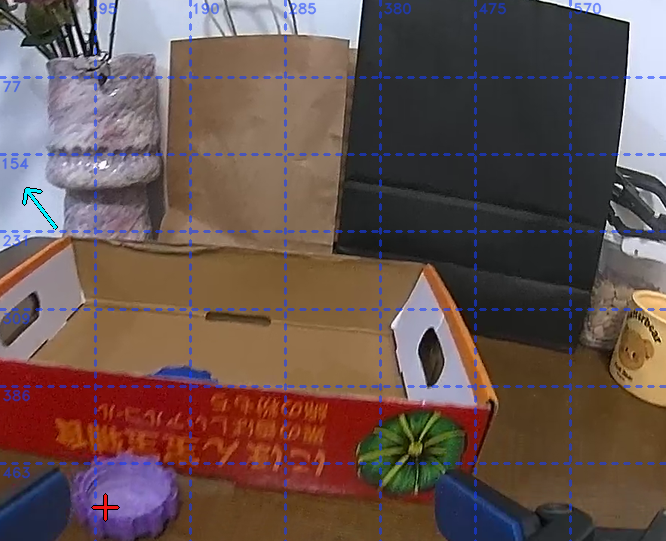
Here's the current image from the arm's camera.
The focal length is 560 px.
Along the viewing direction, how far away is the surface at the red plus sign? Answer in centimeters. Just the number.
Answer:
24.0
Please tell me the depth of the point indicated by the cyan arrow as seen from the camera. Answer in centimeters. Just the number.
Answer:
71.9
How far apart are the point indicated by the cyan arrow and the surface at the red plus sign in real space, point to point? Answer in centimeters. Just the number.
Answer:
62.7
